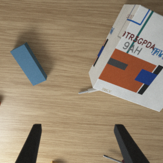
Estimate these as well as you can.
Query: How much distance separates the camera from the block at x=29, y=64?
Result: Around 22.3 cm.
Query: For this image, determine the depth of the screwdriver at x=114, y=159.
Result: Estimated at 36.2 cm.
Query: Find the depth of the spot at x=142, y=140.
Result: Around 35.2 cm.
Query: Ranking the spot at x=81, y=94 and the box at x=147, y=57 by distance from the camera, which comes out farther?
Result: the spot at x=81, y=94
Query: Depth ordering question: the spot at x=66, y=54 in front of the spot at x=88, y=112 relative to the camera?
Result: Yes.
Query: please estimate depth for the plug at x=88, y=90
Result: 26.7 cm from the camera.
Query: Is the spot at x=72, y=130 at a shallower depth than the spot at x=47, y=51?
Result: No.
